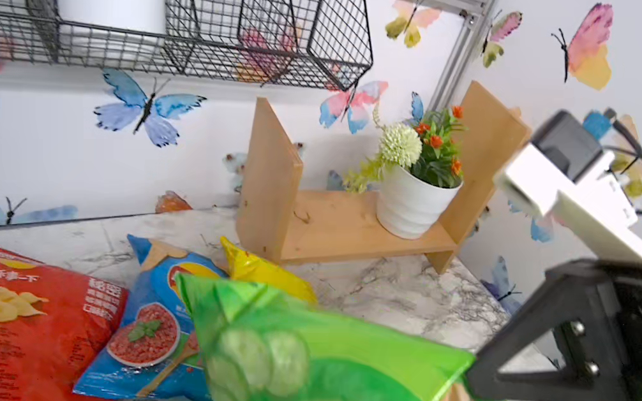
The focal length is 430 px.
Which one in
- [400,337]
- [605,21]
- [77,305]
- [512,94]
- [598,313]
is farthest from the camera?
[512,94]

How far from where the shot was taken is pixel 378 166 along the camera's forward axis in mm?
650

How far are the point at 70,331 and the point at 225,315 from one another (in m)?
0.266

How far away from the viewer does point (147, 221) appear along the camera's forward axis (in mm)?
683

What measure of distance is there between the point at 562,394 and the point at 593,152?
11.2 cm

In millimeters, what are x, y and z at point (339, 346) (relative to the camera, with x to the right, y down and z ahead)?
(11, 74, 225)

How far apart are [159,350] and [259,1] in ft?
1.422

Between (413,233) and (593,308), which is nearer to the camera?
(593,308)

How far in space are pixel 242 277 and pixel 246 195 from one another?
17.6cm

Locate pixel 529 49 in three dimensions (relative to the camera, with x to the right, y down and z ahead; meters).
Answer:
(0.384, -0.257, 0.769)

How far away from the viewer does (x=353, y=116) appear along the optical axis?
2.775ft

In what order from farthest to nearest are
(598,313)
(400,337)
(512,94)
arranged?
(512,94)
(400,337)
(598,313)

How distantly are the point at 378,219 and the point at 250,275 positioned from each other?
29.0cm

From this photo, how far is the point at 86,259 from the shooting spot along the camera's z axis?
598 mm

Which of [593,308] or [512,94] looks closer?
[593,308]

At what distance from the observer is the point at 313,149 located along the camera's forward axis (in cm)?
83.4

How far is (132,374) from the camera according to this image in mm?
419

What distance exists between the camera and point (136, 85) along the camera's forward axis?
61.9 centimetres

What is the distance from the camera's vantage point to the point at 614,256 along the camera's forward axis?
197mm

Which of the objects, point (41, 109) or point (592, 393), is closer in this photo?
point (592, 393)

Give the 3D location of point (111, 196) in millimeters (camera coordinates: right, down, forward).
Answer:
(-299, -2, 675)

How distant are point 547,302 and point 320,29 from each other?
0.570 meters

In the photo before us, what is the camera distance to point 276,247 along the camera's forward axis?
579 millimetres
